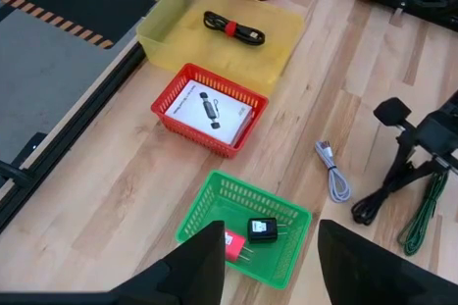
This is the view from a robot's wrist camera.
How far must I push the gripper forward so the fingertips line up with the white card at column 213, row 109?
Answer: 42.3 centimetres
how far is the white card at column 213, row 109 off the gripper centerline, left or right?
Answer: 6.5 centimetres to the left
